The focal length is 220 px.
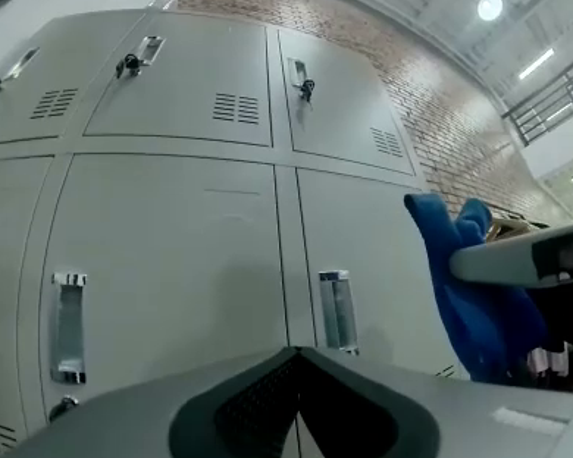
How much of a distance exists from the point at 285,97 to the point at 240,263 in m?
0.300

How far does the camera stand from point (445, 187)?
51.27 inches

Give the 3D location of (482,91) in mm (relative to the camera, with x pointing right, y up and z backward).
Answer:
(3960, 2914, -3219)

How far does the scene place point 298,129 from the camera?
0.337 meters

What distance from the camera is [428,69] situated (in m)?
2.346

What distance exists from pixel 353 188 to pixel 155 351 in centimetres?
32.4

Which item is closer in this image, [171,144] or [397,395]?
[397,395]

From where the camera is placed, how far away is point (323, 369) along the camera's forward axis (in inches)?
3.13

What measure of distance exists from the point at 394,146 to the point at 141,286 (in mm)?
481

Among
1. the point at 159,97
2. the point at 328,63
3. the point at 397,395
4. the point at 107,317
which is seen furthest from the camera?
the point at 328,63

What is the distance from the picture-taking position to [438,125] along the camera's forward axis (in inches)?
65.65

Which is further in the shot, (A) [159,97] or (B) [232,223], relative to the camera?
(A) [159,97]

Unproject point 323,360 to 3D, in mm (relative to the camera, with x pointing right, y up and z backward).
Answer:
(16, -57, -86)

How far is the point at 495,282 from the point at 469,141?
2.674 m

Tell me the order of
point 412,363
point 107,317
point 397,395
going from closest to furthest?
point 397,395
point 107,317
point 412,363

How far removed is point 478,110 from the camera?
2.503m

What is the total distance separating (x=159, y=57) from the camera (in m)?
0.312

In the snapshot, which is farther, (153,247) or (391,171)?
(391,171)

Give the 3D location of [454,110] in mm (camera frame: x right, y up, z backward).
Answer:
(1938, 1420, -2044)

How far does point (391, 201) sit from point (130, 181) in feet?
1.220

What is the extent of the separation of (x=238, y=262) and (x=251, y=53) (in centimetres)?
42.2

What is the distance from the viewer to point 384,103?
474 mm

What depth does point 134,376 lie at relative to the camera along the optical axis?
6.29 inches
